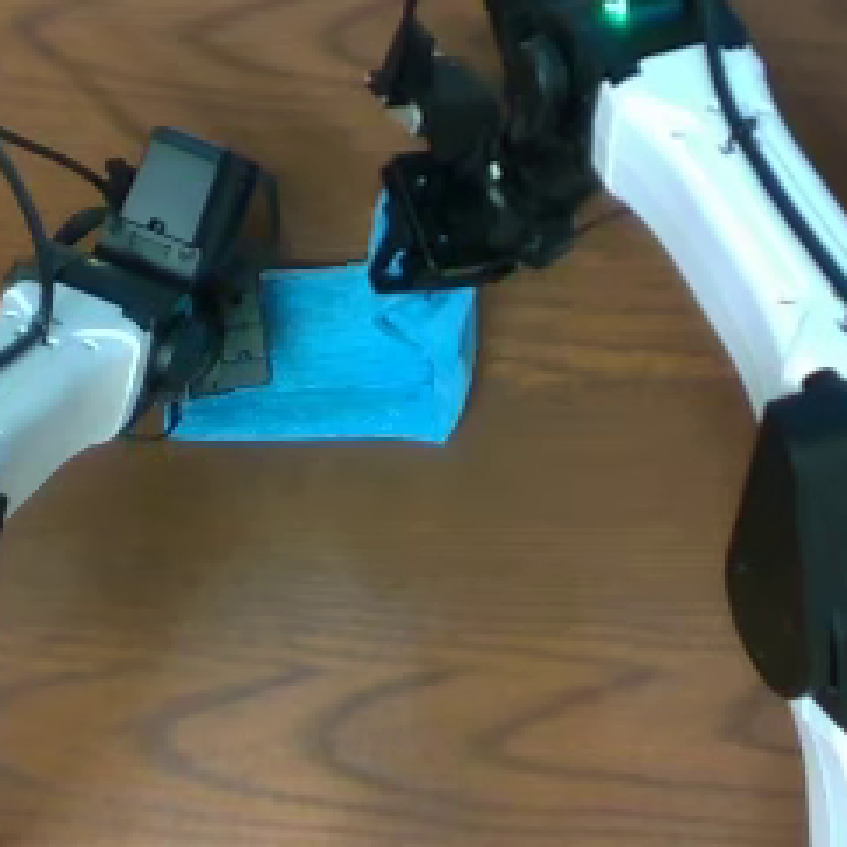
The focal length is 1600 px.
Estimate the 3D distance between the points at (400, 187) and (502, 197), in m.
0.05
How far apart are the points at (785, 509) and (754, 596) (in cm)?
6.0
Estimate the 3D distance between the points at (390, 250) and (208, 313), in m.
0.12
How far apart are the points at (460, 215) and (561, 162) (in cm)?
7.2
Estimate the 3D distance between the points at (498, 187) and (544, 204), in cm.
2.4
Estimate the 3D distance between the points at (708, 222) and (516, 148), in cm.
17.8
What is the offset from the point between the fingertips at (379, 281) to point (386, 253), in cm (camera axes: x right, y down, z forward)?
0.3, -1.3, -2.0
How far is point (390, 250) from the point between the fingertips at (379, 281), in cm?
2.8
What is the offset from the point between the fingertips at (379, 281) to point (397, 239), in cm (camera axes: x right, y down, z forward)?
0.8, -1.9, -3.1
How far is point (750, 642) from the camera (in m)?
0.61
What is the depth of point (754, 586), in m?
0.59
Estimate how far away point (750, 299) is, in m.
0.58
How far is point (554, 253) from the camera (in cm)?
83.6
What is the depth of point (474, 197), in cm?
78.7
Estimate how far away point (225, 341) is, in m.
0.86
